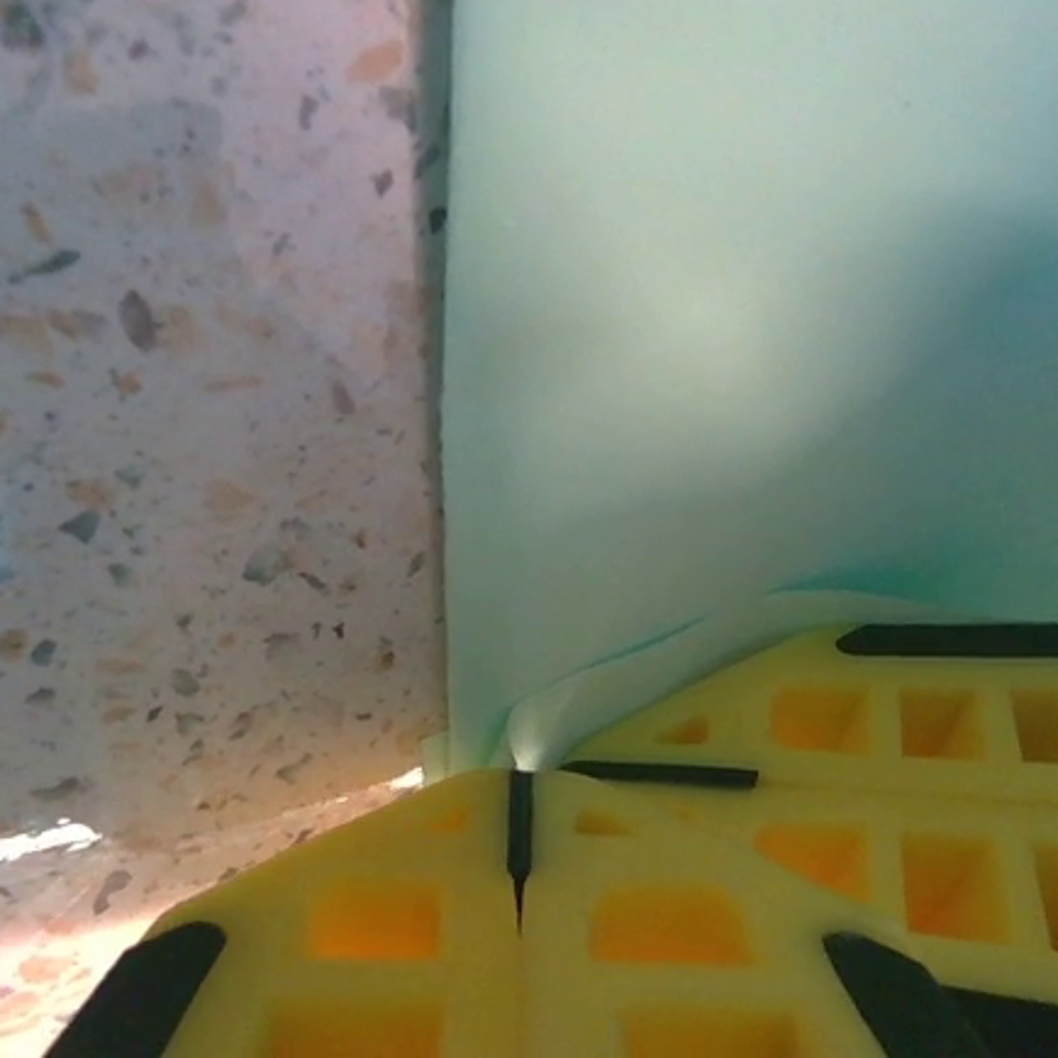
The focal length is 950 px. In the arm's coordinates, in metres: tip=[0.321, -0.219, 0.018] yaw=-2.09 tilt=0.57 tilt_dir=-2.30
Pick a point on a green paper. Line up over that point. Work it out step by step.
Green paper: pixel (820, 169)
Where the gripper would land: (486, 771)
Error right in the picture ≈ 0.035 m
Error up in the picture ≈ 0.056 m
Picture right, in the arm's axes = (cos(yaw), sin(yaw)) = (cos(-2.09), sin(-2.09)) = (-0.496, -0.868)
Picture up, in the arm's axes = (-sin(yaw), cos(yaw)) = (0.868, -0.496)
Move = error right · picture right + error up · picture up = 0.035 · (-0.496, -0.868) + 0.056 · (0.868, -0.496) = (0.031, -0.058) m
Goal = tip + move = (0.321, -0.219) + (0.031, -0.058) = (0.352, -0.277) m
Distance to move = √(0.031² + (-0.058)²) = 0.066 m
Lined up before the move (within 0.02 m)? 0.066 ≥ 0.02, so no
